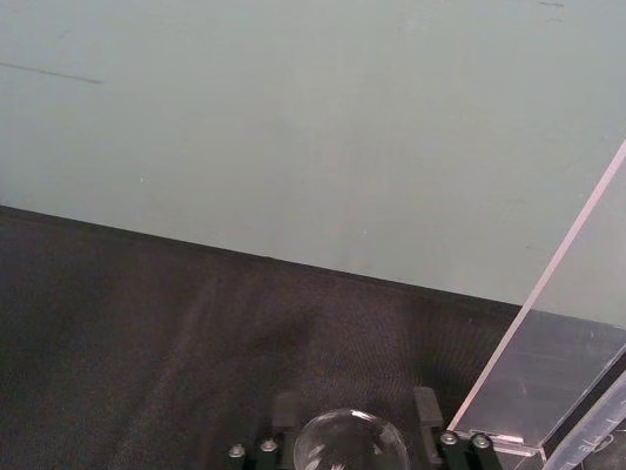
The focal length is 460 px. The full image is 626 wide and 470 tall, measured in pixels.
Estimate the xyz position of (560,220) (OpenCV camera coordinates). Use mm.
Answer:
(314, -19, 570)

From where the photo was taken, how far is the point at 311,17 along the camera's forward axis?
0.466 m

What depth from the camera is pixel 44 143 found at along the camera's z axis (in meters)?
0.597

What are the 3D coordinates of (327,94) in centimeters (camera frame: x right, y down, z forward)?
(1.6, -15.4, 51.3)

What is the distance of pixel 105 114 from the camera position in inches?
22.18

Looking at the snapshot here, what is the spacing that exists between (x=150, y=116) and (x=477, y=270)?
0.471 metres

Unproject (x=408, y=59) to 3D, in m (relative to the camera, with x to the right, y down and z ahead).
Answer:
(0.099, -0.181, 0.477)

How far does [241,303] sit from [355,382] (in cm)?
7.8

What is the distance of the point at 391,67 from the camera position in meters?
0.485

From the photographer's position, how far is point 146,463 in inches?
7.57

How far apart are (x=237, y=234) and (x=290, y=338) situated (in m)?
0.420

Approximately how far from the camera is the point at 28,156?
61.1 centimetres

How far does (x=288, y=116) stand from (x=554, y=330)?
41.8 cm

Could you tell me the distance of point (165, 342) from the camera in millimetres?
238

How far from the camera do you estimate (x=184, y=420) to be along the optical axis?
0.684ft

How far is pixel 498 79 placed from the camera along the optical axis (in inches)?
18.72

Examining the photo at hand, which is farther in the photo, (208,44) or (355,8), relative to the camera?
(208,44)

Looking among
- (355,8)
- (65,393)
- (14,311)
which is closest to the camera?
(65,393)

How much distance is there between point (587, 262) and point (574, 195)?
45.2 centimetres

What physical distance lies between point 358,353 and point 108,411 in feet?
0.409

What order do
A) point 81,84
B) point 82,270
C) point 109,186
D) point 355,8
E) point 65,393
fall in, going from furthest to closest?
point 109,186, point 81,84, point 355,8, point 82,270, point 65,393

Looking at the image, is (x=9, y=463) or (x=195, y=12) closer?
(x=9, y=463)

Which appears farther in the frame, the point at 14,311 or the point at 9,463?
the point at 14,311
